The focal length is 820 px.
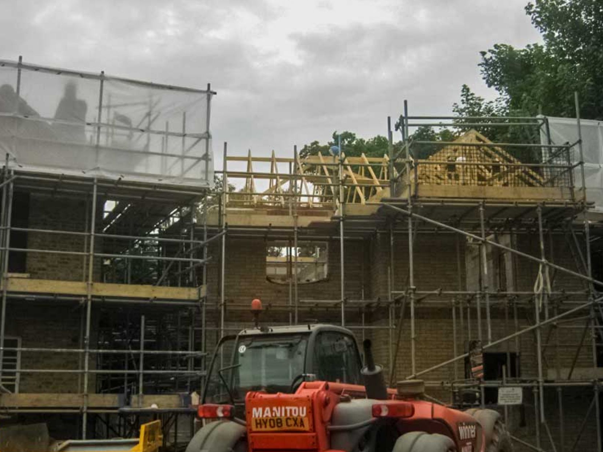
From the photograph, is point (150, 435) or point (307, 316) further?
point (307, 316)

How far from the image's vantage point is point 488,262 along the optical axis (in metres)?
19.5

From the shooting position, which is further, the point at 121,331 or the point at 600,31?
the point at 600,31

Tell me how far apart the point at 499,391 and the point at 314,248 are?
8.06 meters

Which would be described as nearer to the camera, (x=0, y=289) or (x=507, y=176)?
(x=0, y=289)

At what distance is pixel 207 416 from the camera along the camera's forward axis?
863 cm

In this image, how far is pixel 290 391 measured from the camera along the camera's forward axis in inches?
333

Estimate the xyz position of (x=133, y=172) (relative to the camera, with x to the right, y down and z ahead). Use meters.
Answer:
(-3.36, -1.07, 16.35)

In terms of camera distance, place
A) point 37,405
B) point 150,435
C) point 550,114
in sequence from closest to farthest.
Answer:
point 150,435 → point 37,405 → point 550,114

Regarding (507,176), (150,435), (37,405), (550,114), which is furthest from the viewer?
(550,114)

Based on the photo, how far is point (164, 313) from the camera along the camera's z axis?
58.7 ft

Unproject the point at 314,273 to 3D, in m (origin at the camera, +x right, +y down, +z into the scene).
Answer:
(0.35, 1.26, 21.64)

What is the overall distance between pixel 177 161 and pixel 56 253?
3035 mm

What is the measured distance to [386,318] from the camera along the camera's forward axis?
17826 millimetres

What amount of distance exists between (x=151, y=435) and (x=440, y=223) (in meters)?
7.59

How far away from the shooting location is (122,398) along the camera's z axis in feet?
49.3

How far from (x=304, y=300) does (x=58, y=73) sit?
7030 mm

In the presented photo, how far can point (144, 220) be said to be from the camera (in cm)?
1884

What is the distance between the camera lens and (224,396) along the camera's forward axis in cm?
906

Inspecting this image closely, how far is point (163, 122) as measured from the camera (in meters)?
17.0

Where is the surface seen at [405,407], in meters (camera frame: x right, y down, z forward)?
(1.02, 1.79, 8.04)

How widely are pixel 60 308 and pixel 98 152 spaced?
325cm

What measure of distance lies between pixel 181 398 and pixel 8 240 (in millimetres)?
4382
